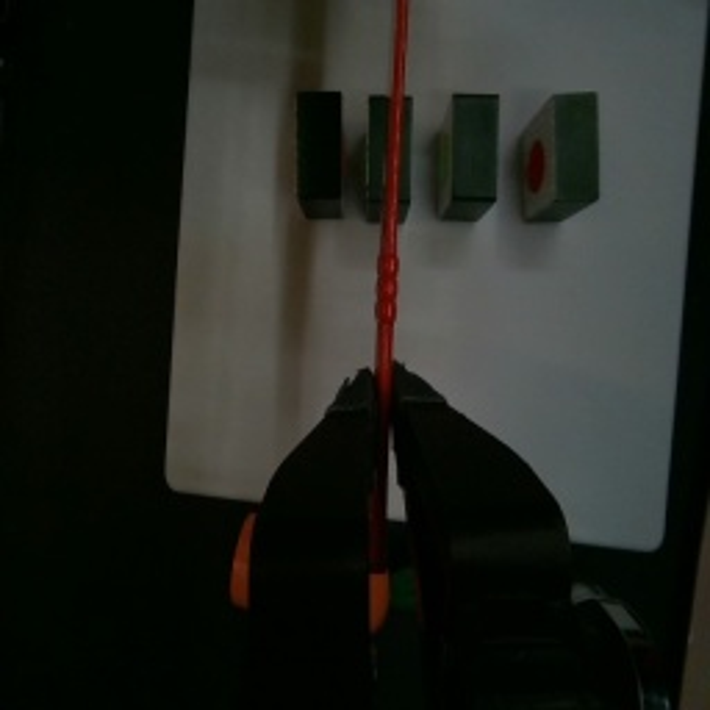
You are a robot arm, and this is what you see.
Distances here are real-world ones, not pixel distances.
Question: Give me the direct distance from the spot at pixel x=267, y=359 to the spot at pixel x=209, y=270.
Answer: Around 47 millimetres.

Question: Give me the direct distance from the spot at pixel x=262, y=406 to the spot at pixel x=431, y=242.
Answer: Around 110 millimetres.

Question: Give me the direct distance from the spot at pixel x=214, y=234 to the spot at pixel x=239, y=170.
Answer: Around 28 millimetres.

